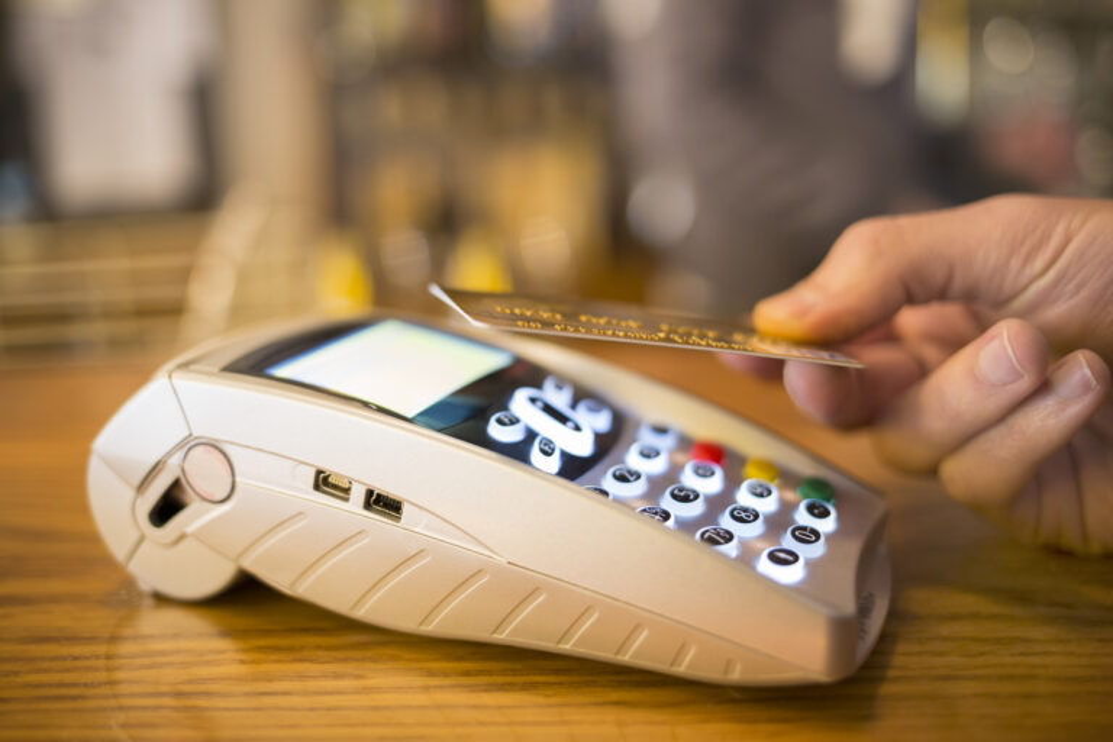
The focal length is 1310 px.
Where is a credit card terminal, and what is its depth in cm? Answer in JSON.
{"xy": [494, 500], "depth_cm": 23.8}
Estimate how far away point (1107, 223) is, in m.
0.288
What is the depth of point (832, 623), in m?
0.222
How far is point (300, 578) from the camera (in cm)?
25.0
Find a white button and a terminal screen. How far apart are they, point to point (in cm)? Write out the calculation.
White button: at (552, 422), depth ≈ 26.1 cm
Terminal screen: at (394, 365), depth ≈ 27.0 cm
Difference in the image plane ≈ 3.5 cm
Depth difference = 27.0 - 26.1 = 0.9 cm
Distance = sqrt(difference in the image plane^2 + depth difference^2) = sqrt(3.5^2 + 0.9^2) = 3.6 cm
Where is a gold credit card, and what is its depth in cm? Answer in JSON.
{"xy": [625, 323], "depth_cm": 27.0}
